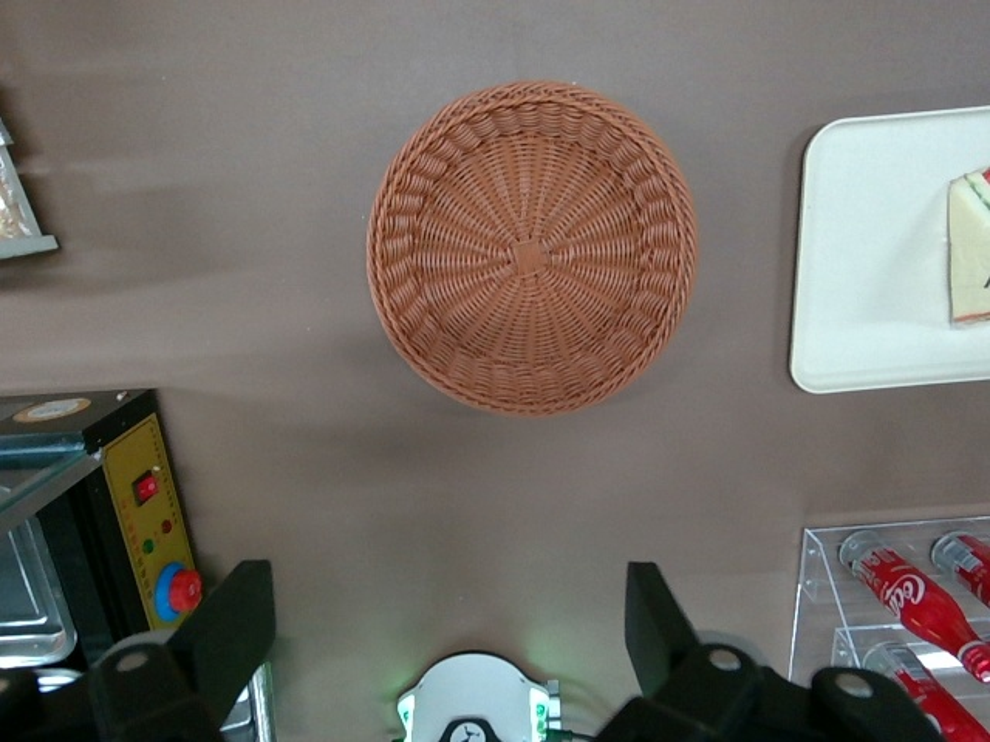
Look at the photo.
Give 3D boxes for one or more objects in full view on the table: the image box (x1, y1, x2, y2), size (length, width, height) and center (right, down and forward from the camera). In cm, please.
- brown wicker basket: [368, 82, 696, 416]; [28.4, 28.2, 6.0]; [3.3, -10.5, 55.9] cm

